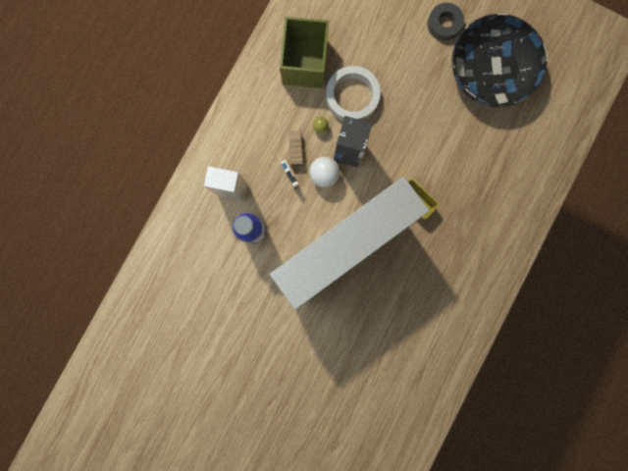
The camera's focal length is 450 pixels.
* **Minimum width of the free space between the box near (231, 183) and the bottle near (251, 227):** 1.4 inches
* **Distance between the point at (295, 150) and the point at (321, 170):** 2.9 inches
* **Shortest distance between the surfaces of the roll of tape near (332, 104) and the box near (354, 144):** 1.2 inches
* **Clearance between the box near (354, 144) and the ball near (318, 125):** 1.0 inches
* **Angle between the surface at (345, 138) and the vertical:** 90 deg
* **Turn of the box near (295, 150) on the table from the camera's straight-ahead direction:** 5 deg
